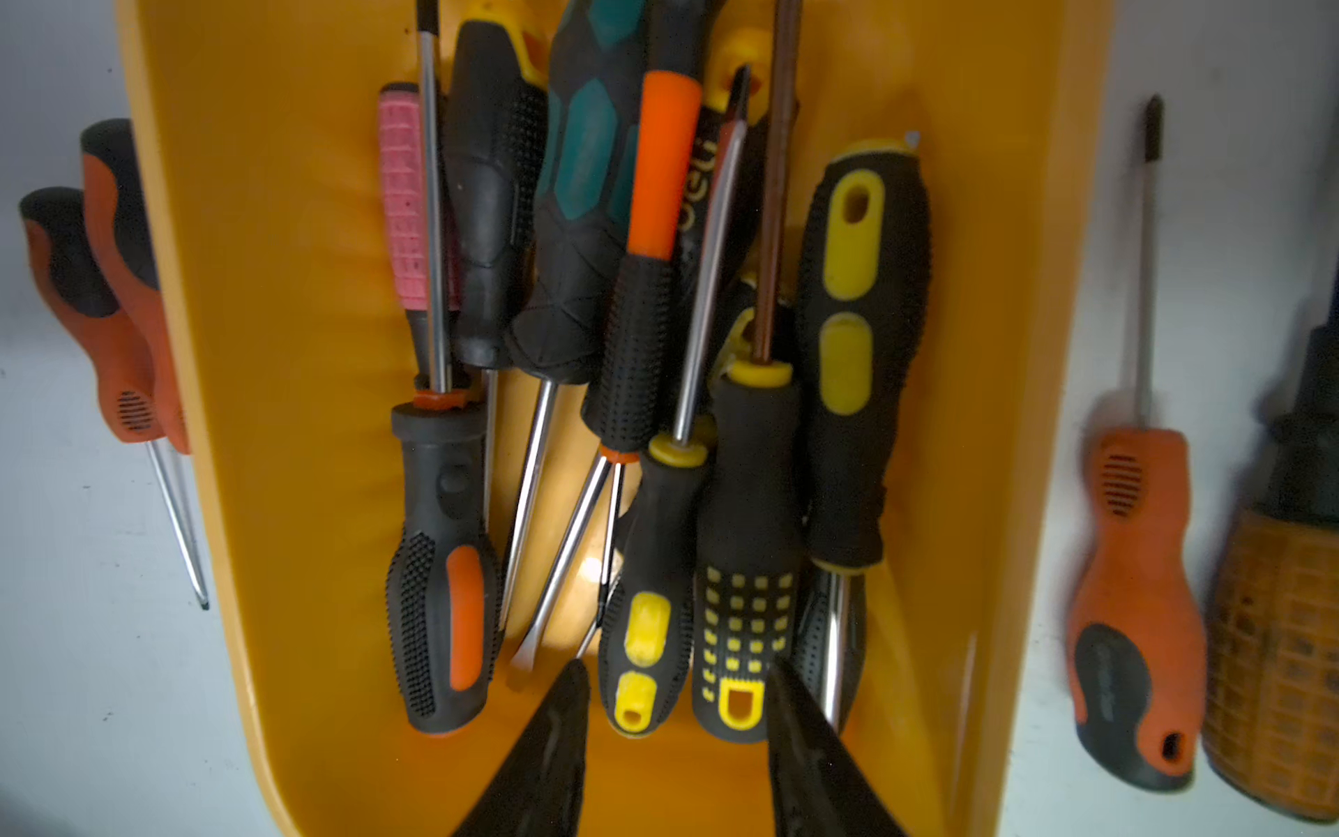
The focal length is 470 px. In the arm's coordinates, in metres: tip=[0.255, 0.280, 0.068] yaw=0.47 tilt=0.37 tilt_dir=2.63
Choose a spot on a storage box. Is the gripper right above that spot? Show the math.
Storage box: at (277, 364)
Where the gripper would land: (690, 623)
Error right in the image ≈ -0.096 m
Error up in the image ≈ 0.058 m
Image right, in the arm's axes = (cos(yaw), sin(yaw)) = (cos(0.47), sin(0.47)) = (0.892, 0.453)
Image up, in the arm's axes = (-sin(yaw), cos(yaw)) = (-0.453, 0.892)
Move = error right × image right + error up × image up = -0.096 × (0.892, 0.453) + 0.058 × (-0.453, 0.892) = (-0.112, 0.008) m
Target = tip + move = (0.255, 0.280) + (-0.112, 0.008) = (0.143, 0.288) m
Length of the move = √((-0.112)² + 0.008²) = 0.112 m
Lined up (within 0.02 m)? 0.112 ≥ 0.02, so no
